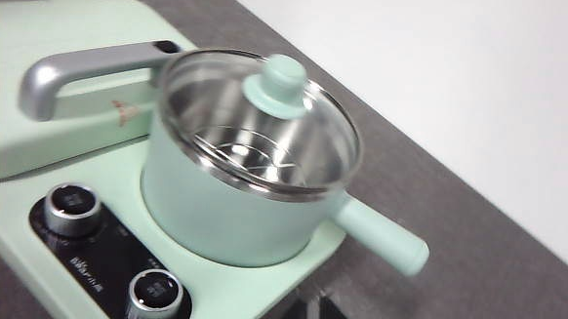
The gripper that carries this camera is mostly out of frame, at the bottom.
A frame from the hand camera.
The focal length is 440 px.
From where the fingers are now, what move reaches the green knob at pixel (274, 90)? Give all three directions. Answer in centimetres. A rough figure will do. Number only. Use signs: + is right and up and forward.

(-3, 4, 21)

